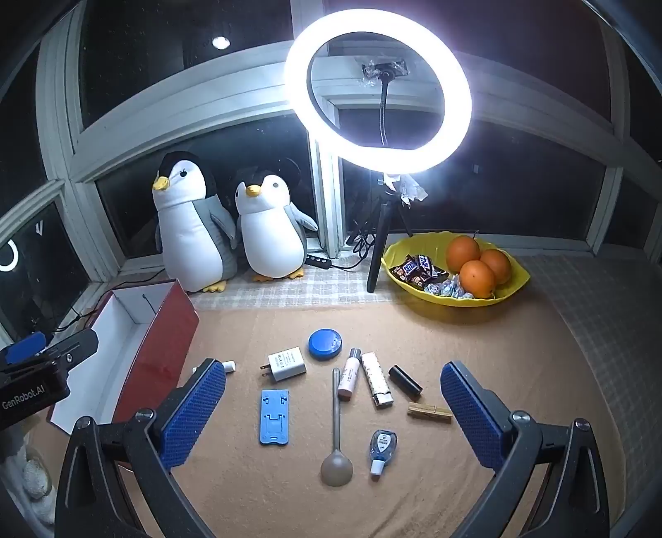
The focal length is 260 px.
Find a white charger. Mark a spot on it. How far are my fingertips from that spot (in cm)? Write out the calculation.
Where the fingertips would meet: at (334, 357), depth ~ 12.9 cm
White charger: at (285, 363), depth ~ 34.5 cm
Forward = object depth - fingertip depth = 34.5 - 12.9 = 21.6 cm
Right of the fingertips ~ -6.7 cm
Down from the fingertips ~ 7.2 cm
Total distance = sqrt(forward**2 + right**2 + down**2) = sqrt(21.6**2 + (-6.7)**2 + 7.2**2) = 23.7 cm
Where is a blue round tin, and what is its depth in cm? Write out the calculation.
Position in the image: (325, 344)
Edge pixels: (307, 345), (341, 345)
Size in pixels = 341 - 307 = 34 px
Actual size ~ 5.2 cm
Depth = focal length * actual size / size in pixels = 260 * 5.2 / 34 = 39.8 cm
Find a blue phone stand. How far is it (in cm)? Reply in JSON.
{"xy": [273, 417], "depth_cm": 29.8}
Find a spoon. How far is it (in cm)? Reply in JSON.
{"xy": [336, 431], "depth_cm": 28.3}
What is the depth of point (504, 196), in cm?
51.5
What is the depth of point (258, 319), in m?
0.45
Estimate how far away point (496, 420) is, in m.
0.06
